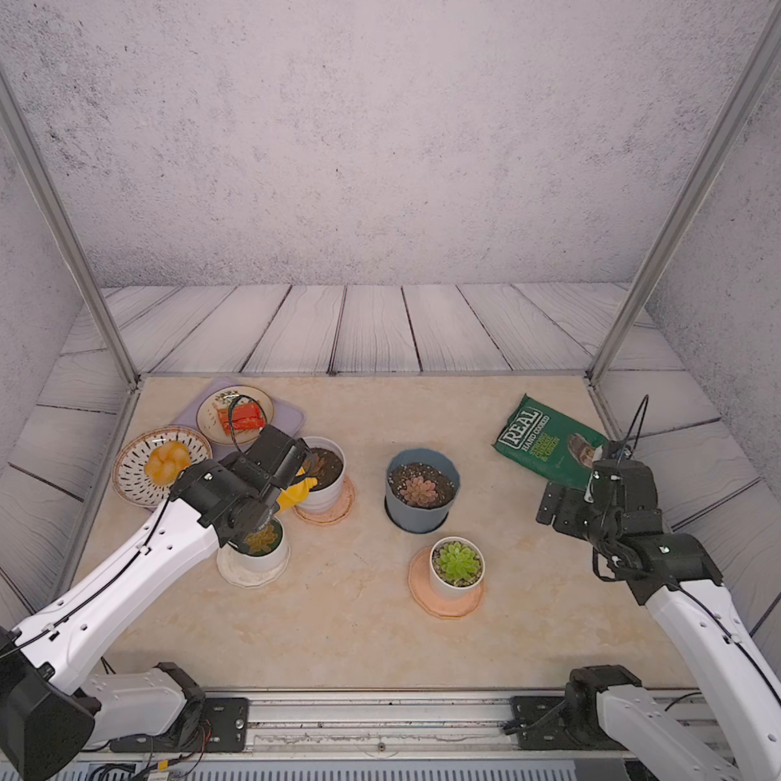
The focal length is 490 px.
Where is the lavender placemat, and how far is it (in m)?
(287, 420), 1.147 m
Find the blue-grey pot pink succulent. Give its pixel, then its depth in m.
(422, 487), 0.898 m
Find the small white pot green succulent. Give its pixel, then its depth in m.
(457, 563), 0.799 m
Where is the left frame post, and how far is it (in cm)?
(56, 200), 91.6 cm
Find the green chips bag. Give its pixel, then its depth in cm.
(560, 445), 105.4 cm
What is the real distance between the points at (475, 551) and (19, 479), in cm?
78.9
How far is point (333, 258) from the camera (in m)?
1.029
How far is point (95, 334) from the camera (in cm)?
112.8
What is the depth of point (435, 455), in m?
0.934
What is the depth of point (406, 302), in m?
1.113
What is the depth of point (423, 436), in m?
1.115
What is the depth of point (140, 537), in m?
0.471
